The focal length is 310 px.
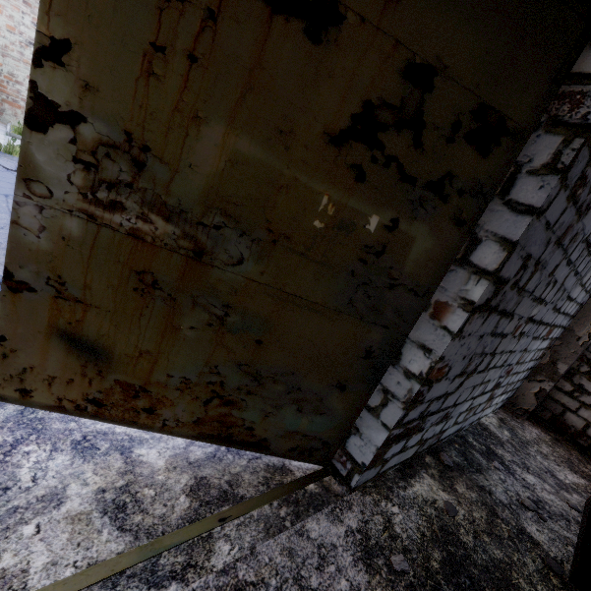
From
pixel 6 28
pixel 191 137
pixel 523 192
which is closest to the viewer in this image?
pixel 191 137

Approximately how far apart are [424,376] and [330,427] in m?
0.97

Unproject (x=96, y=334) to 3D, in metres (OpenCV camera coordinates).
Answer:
(-1.39, 0.28, 2.23)

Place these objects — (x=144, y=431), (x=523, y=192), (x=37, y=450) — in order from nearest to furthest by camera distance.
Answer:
1. (x=523, y=192)
2. (x=37, y=450)
3. (x=144, y=431)

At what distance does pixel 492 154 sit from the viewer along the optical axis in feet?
6.91

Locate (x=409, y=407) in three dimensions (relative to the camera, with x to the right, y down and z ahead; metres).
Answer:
(0.95, 0.93, 2.57)

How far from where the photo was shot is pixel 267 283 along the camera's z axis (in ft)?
7.37

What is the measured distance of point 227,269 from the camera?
7.13 ft

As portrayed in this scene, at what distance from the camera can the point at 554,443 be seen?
5.82m

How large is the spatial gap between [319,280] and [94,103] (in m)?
1.65

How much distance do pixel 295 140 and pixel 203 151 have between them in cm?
56

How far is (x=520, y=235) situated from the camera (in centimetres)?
207

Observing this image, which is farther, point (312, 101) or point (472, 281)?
point (472, 281)

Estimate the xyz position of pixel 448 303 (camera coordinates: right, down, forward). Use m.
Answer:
(1.16, 0.06, 2.36)

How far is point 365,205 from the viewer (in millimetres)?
2125

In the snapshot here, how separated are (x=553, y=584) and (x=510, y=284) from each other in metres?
2.92

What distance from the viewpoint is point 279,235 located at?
2129 millimetres

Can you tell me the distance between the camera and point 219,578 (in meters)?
1.89

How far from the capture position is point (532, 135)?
209cm

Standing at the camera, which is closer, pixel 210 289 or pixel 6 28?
pixel 210 289

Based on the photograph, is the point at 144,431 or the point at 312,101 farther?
the point at 144,431

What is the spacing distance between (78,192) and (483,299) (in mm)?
2759

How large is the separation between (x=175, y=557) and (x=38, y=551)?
0.72 meters
